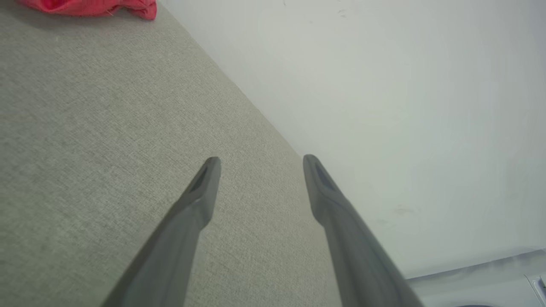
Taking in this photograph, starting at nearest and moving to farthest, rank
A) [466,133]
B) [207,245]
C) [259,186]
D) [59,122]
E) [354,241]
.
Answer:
[354,241], [59,122], [207,245], [259,186], [466,133]

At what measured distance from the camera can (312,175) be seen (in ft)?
0.297

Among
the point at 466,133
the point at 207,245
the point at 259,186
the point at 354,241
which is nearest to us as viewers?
the point at 354,241

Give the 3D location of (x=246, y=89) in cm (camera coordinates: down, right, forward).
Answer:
(-17.2, -7.4, 62.3)

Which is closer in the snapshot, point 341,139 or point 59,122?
point 59,122

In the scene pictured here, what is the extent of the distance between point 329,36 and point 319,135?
0.287m

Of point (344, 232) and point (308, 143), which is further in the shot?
point (308, 143)

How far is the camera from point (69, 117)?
0.517 ft

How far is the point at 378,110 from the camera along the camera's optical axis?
60.7cm

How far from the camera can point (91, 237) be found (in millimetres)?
136

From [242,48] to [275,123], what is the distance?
23.7cm

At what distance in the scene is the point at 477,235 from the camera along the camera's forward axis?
83.1cm

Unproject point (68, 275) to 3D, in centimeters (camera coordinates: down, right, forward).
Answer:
(8.0, -12.6, 12.0)

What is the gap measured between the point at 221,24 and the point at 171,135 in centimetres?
44.0

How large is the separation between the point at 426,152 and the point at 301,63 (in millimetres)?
498

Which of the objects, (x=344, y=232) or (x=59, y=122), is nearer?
(x=344, y=232)

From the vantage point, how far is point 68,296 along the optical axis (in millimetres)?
116

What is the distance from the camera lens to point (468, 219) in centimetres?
78.9

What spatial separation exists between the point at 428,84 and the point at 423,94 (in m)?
0.030

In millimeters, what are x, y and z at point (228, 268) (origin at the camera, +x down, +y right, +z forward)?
(119, -42, 202)

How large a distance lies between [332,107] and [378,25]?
230 mm

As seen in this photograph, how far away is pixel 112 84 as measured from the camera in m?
0.200

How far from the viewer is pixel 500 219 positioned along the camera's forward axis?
0.767 meters
